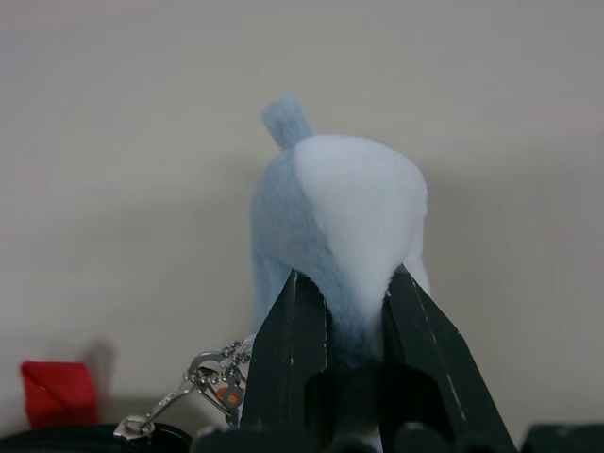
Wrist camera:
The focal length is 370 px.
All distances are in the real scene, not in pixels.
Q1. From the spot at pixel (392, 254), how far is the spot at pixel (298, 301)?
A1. 2.0 cm

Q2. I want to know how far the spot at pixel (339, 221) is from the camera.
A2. 7.1 cm

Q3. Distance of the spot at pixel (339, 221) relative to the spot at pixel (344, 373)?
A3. 2.8 cm

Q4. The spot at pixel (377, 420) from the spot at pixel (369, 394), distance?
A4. 0.6 cm

